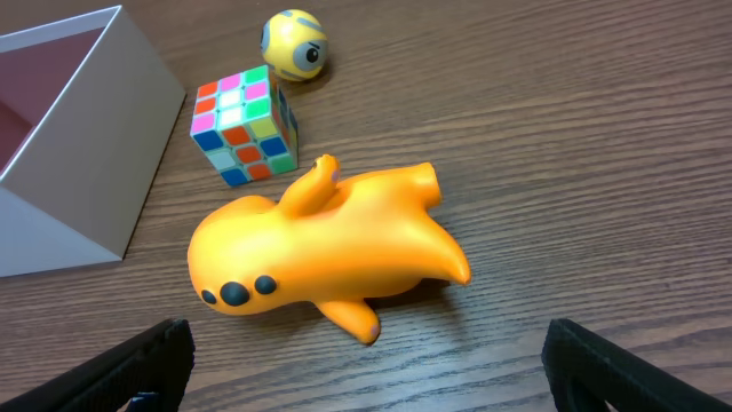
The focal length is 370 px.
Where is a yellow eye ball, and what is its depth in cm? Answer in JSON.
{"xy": [295, 45], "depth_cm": 30.2}
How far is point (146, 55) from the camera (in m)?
0.325
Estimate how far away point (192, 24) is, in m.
0.472
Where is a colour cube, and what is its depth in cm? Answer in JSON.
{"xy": [244, 124], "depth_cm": 24.0}
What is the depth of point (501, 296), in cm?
19.5
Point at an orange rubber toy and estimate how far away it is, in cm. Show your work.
Location: (320, 252)
Opposite edges: (222, 313), (439, 203)
Size in pixels = sqrt((439 - 222)^2 + (313 - 203)^2) = 243 px
Actual size: about 12.1 cm
Depth = focal length * actual size / size in pixels = 370 * 12.1 / 243 = 18.4 cm
